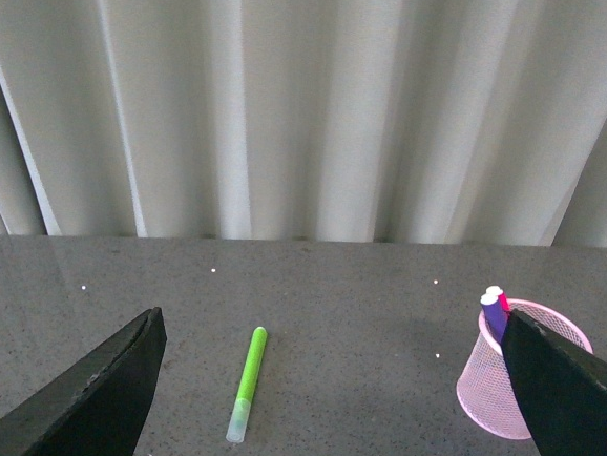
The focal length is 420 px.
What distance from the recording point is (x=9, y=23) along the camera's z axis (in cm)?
47.3

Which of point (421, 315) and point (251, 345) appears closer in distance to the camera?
point (251, 345)

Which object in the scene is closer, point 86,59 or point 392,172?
point 86,59

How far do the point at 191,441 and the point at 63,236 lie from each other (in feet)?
1.408

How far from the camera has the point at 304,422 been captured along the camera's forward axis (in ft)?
1.277

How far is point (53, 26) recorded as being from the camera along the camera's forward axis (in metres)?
0.503

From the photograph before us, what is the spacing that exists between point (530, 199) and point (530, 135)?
0.102 metres

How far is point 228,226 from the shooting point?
0.657 m

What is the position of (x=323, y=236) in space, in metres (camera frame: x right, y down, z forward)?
(0.032, 0.015, 0.678)

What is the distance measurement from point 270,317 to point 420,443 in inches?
8.51

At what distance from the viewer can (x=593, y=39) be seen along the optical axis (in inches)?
20.84

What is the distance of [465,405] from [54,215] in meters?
0.602

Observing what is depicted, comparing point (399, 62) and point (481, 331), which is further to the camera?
point (399, 62)

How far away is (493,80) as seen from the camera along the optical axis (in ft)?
1.747

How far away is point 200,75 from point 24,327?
37.8 cm

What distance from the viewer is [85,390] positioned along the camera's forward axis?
0.224 ft

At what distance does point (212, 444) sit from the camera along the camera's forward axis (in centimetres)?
36.4

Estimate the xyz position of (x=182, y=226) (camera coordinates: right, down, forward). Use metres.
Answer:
(-0.194, -0.002, 0.666)

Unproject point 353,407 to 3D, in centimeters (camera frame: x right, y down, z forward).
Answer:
(4.9, 17.6, 40.8)

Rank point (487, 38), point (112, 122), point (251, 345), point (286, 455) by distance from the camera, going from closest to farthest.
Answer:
point (286, 455) → point (251, 345) → point (487, 38) → point (112, 122)

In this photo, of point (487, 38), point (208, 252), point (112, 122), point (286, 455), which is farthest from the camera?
point (208, 252)

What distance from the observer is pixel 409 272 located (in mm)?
609

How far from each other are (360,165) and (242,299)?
0.246 metres
